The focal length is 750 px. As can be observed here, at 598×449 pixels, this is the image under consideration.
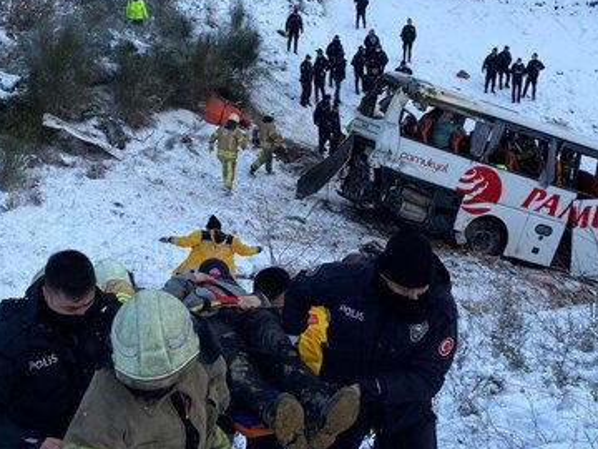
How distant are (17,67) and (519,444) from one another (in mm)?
11783

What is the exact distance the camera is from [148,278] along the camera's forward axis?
31.7 ft

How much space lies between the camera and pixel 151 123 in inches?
579

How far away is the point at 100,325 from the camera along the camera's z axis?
10.7 feet

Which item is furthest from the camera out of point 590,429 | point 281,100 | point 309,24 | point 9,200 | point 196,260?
point 309,24

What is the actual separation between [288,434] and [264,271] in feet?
5.05

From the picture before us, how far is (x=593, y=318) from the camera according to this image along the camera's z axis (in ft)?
24.0

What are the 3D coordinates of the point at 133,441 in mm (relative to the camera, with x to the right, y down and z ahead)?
(-581, 762, 2675)

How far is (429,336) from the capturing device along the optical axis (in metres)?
3.44

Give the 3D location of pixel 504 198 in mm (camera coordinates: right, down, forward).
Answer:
(3181, -404, 11558)

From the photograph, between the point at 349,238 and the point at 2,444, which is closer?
the point at 2,444

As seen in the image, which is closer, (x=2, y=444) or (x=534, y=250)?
(x=2, y=444)

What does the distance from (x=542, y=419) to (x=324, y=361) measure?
84.8 inches

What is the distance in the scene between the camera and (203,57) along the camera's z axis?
16215mm

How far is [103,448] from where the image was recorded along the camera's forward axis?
257 cm

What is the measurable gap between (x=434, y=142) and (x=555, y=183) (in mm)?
1963

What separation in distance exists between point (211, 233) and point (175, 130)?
894cm

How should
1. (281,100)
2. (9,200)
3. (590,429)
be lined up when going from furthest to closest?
(281,100) > (9,200) > (590,429)

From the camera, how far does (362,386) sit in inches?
127

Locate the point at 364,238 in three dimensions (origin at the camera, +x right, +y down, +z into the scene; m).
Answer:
(1.06, 0.22, 12.09)

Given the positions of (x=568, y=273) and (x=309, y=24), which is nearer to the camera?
(x=568, y=273)

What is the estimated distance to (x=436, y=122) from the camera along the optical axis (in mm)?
11579

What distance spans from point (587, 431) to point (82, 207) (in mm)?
8798
